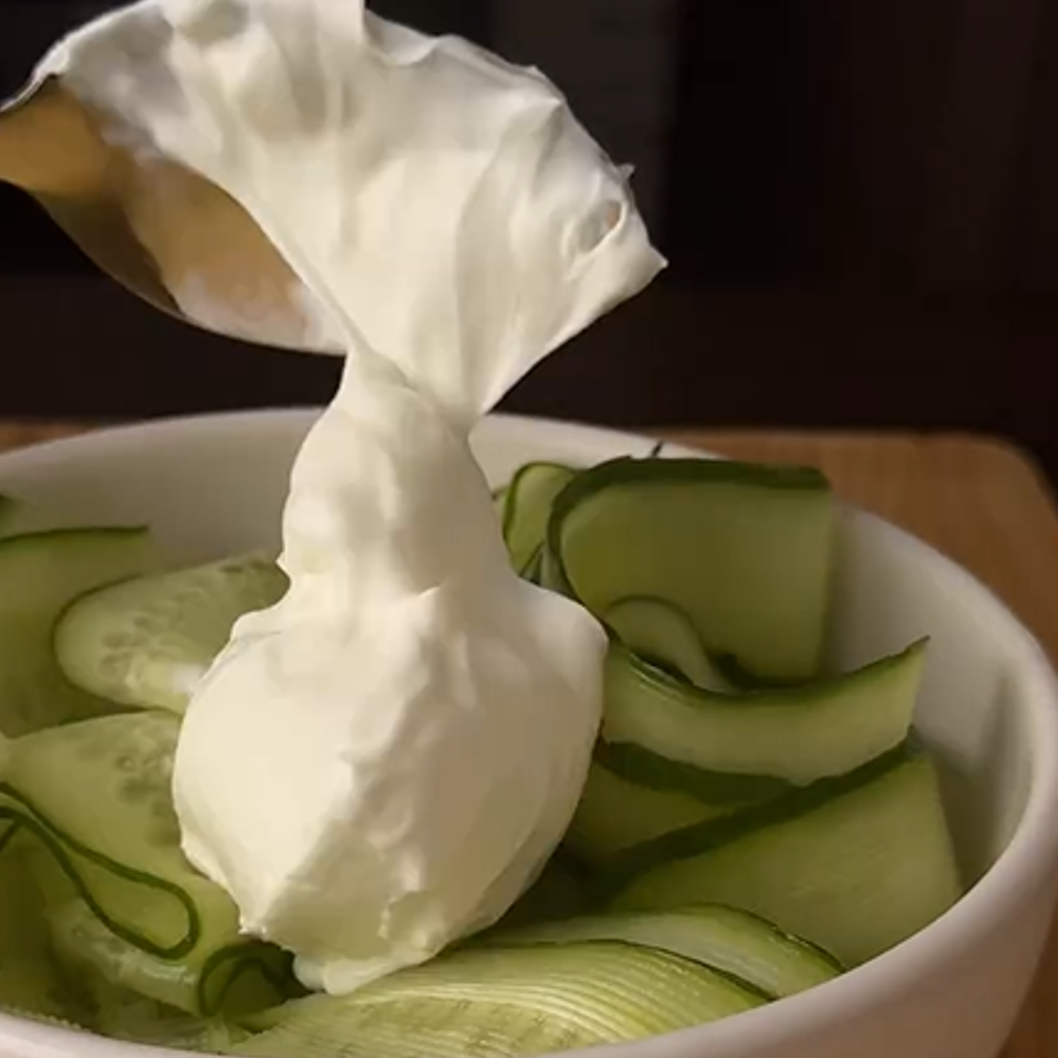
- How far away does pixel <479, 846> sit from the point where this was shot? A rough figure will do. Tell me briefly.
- Roughly 37 cm.
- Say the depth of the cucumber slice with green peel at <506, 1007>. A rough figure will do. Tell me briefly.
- Estimated at 35 cm.
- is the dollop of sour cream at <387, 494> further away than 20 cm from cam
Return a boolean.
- true
